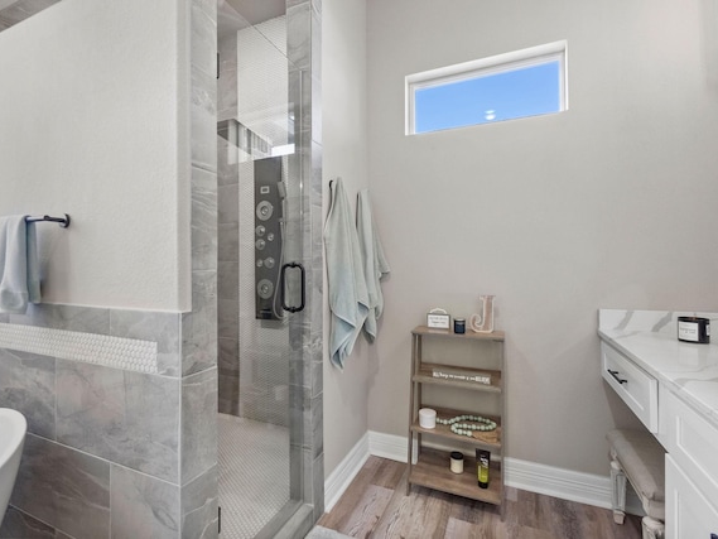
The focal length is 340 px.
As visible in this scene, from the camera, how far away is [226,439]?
1.29m

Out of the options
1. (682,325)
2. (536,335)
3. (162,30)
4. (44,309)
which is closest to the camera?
(162,30)

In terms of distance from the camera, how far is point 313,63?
5.51 feet

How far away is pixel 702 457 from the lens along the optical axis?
0.90 meters

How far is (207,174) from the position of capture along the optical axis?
109 centimetres

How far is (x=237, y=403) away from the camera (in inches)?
54.5

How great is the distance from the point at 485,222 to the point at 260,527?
1899 mm

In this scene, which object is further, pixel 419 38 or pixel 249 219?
pixel 419 38

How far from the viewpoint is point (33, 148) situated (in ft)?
4.24

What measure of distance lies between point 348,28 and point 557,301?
2020mm

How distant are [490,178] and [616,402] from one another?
137 centimetres

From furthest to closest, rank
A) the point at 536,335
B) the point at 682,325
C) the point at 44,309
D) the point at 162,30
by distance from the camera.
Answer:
the point at 536,335
the point at 682,325
the point at 44,309
the point at 162,30

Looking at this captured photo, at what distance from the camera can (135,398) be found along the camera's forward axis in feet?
3.48

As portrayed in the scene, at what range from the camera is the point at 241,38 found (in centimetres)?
143

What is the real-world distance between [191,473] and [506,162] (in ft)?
6.81

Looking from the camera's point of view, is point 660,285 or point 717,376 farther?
point 660,285

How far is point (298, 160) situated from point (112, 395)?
1.22 metres

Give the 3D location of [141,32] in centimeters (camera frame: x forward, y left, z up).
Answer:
(106, 69, 75)

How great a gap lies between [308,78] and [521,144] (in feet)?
4.03

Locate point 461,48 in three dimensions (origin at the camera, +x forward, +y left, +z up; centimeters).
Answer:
(209, -62, 135)

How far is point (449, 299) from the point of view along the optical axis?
6.91 ft

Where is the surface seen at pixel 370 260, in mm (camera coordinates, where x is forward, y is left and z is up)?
(2026, -66, 53)
